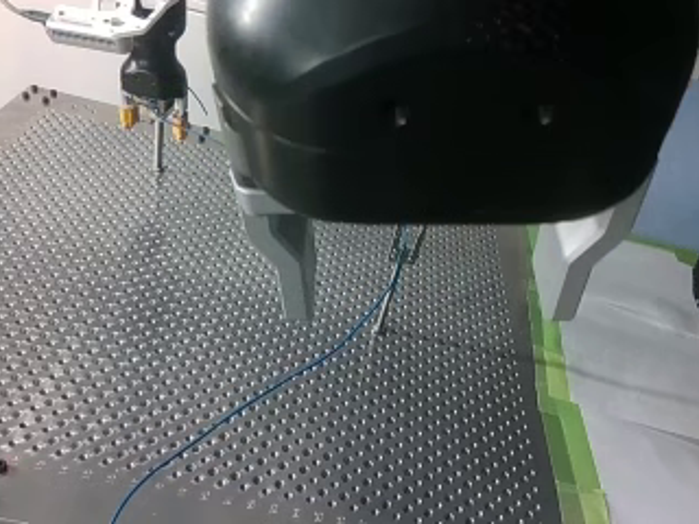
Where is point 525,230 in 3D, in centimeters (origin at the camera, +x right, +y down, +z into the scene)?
(28.4, -5.1, 106.2)

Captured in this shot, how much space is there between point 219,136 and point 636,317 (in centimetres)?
70.4

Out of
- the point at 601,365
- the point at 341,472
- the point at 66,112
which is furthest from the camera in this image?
the point at 66,112

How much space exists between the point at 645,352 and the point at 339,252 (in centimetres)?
44.0

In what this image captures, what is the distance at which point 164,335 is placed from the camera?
715 mm

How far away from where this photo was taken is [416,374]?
0.747 m

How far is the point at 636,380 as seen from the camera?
834 mm

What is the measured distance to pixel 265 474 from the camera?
0.603 meters

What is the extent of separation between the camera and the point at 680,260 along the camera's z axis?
1.112m

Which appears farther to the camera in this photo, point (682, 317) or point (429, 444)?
point (682, 317)

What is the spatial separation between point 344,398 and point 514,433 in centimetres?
18.9

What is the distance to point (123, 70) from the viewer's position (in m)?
0.790

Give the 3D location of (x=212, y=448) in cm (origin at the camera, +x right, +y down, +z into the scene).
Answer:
(-12.6, 17.3, 61.5)

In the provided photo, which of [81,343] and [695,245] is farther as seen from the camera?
[695,245]

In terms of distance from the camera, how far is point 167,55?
2.520 feet

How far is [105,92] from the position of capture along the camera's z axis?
156.2cm

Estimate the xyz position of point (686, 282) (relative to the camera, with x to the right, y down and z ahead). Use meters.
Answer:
(0.551, 0.034, 1.066)

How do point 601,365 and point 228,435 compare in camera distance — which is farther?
point 601,365

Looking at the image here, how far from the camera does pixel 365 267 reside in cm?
89.2

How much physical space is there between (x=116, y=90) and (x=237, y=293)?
0.961m

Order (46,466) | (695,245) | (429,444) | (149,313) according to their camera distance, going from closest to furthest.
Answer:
1. (46,466)
2. (429,444)
3. (149,313)
4. (695,245)

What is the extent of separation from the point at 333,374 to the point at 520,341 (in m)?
0.262

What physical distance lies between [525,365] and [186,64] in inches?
42.09
